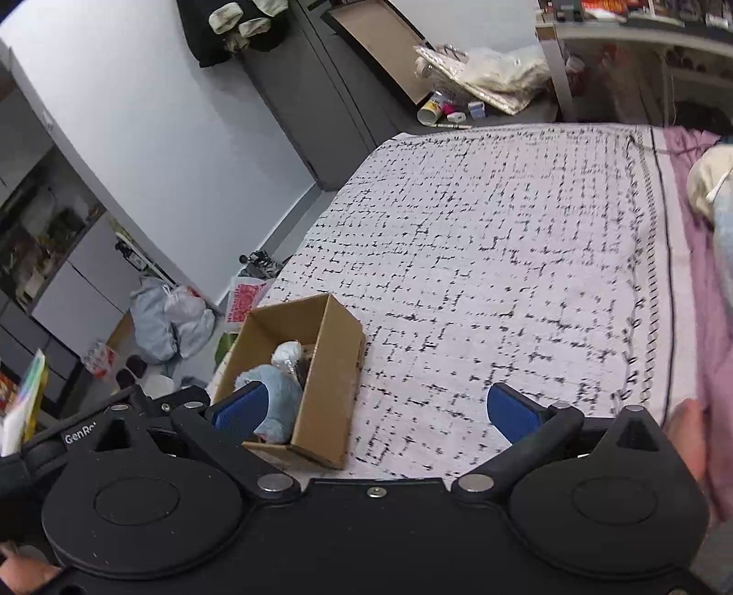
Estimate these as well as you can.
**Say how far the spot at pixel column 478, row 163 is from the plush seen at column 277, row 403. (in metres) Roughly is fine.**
Approx. 0.55 m

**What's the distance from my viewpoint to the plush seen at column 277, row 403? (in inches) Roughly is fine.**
Approx. 14 in

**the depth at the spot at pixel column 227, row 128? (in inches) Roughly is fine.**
Approx. 54 in

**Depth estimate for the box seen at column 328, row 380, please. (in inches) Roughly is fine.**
Approx. 14 in

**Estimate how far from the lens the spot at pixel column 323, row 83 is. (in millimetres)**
Approx. 1281 mm

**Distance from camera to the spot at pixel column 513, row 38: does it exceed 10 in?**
Yes

